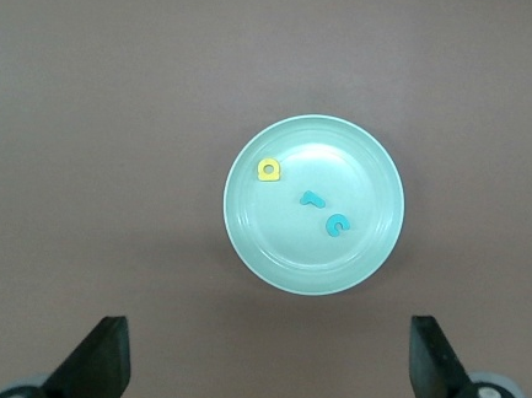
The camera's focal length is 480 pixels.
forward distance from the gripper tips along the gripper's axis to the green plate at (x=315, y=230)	37 cm.
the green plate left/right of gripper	Right.
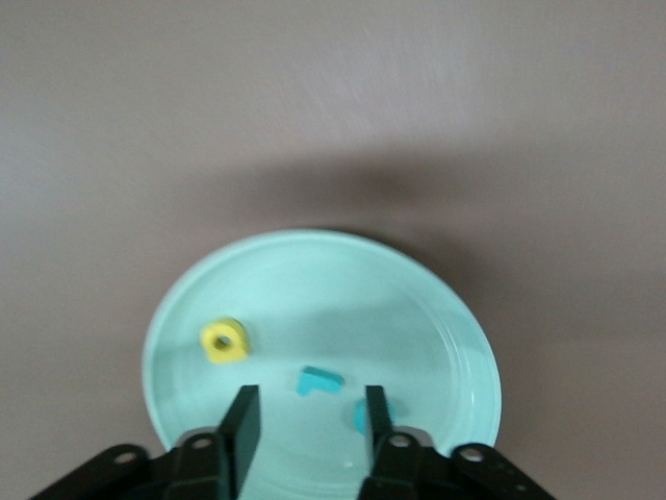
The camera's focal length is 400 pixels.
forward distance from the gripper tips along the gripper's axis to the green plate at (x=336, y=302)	6 cm.
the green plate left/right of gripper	Right.
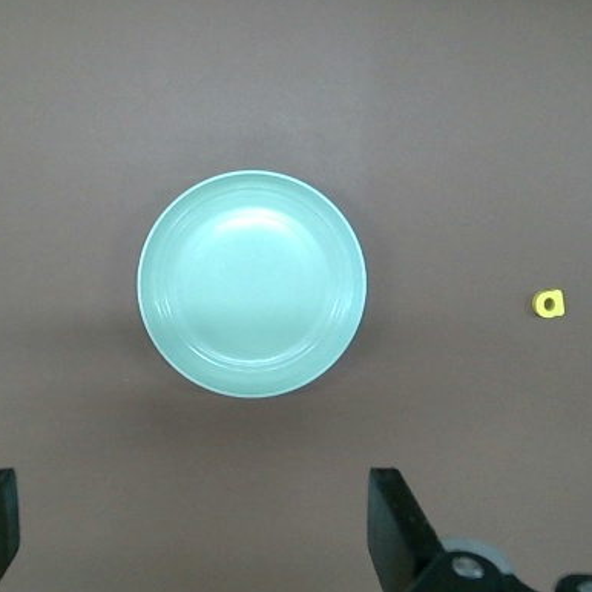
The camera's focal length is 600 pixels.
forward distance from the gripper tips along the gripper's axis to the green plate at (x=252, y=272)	37 cm.
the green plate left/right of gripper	Right.
